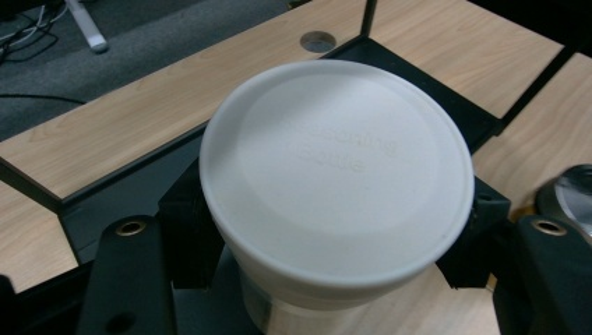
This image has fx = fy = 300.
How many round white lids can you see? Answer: There is one round white lid.
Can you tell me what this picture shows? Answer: A container with a round white lid sits between the black jaws of a gripper, above a light wooden surface with dark panels.
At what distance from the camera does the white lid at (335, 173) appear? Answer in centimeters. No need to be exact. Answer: approximately 7 cm
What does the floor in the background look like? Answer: Dark grey carpet
